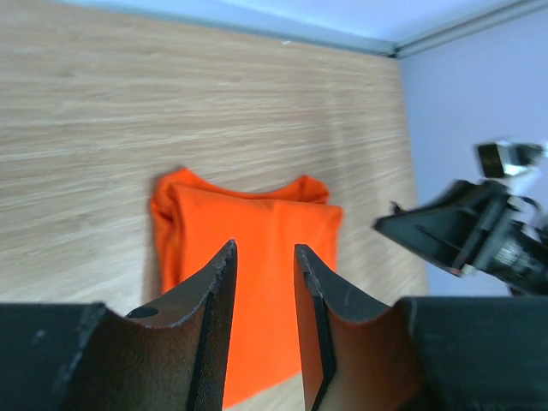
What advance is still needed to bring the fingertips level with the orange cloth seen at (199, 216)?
~101 mm

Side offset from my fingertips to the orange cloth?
left 62 mm

